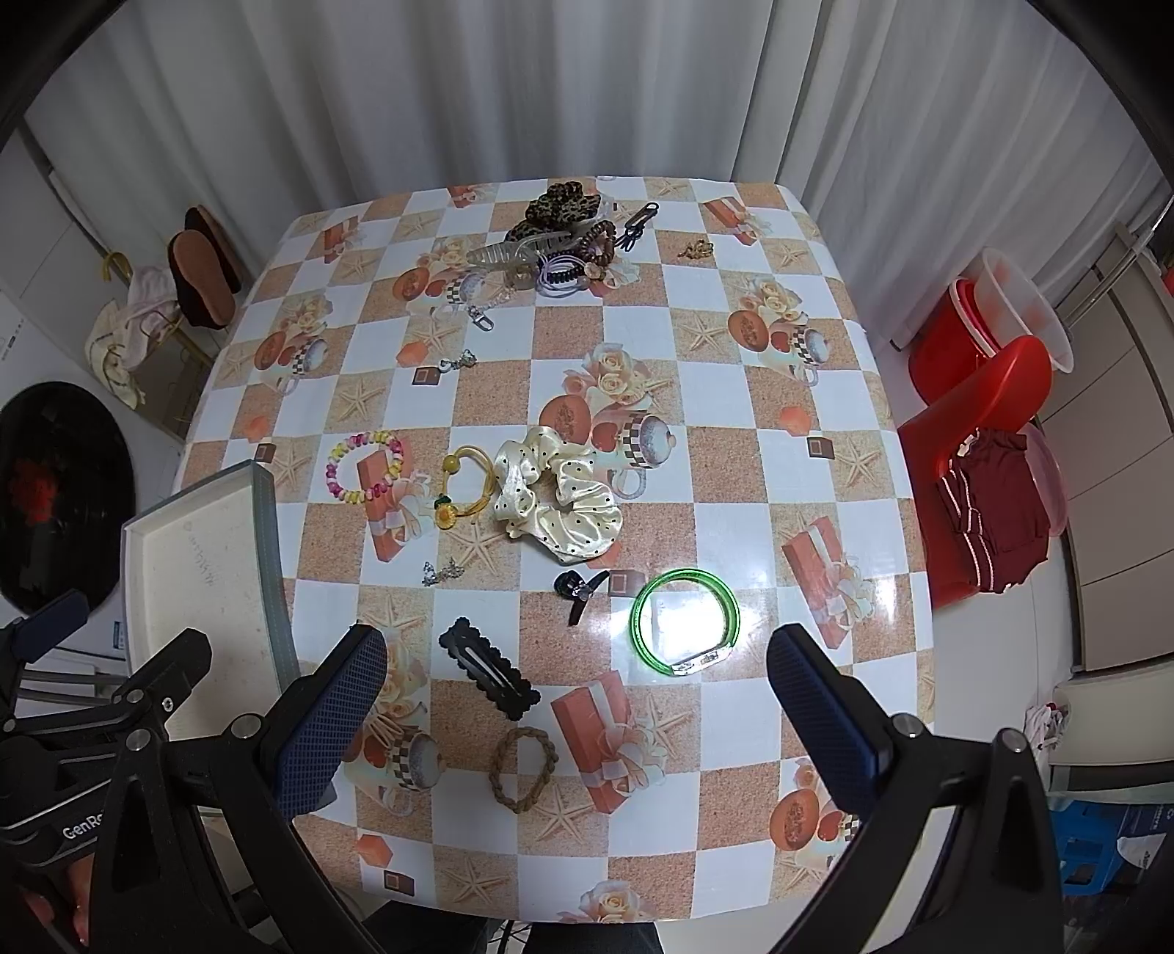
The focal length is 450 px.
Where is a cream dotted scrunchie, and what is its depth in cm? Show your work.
Location: (558, 503)
Edge pixels: (523, 442), (582, 561)
Size in the image = √((582 - 523)² + (561 - 442)²) = 133 px
True size ≈ 9.1 cm
Distance from the camera = focal length · true size / size in the image = 450 · 9.1 / 133 = 30.8 cm
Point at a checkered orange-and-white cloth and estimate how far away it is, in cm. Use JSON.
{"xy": [740, 469], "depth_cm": 34.7}
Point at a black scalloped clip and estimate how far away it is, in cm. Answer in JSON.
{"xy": [489, 671], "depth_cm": 29.6}
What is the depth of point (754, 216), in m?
0.454
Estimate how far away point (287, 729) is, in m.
0.067
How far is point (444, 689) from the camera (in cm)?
29.5
